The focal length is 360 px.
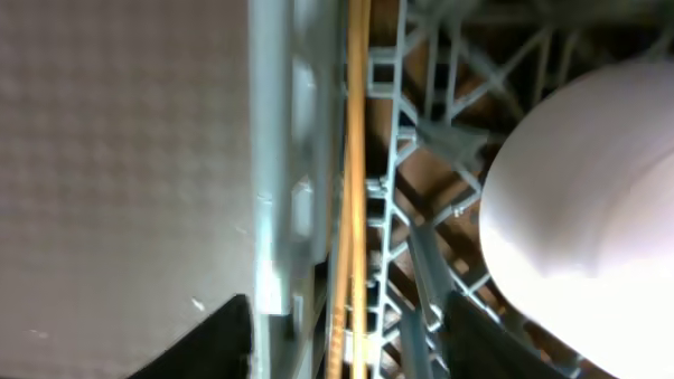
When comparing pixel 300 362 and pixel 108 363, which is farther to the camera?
pixel 108 363

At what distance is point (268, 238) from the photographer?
0.108 metres

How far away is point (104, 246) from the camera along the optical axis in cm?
23.0

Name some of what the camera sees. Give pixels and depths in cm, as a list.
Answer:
- white bowl [590, 217]: 10.3 cm
- rack [282, 160]: 10.3 cm
- chopsticks [355, 160]: 16.8 cm

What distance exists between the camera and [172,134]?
0.679 feet

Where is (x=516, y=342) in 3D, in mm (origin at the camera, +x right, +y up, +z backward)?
(34, -29, -67)

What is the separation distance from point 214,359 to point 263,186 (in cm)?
4.9

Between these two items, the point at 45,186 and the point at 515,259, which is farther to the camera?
the point at 45,186

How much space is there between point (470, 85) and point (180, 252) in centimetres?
19.0

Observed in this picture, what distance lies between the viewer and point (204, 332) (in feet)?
0.234

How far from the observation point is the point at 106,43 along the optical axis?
0.652 ft

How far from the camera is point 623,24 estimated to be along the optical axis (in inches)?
6.23

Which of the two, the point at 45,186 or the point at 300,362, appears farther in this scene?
the point at 45,186

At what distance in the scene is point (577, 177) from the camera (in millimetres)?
107

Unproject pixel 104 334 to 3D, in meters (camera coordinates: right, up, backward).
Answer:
(-0.159, -0.099, -0.247)

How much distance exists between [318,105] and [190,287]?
0.521ft

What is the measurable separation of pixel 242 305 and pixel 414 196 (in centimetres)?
13.2

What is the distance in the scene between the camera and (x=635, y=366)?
113 millimetres
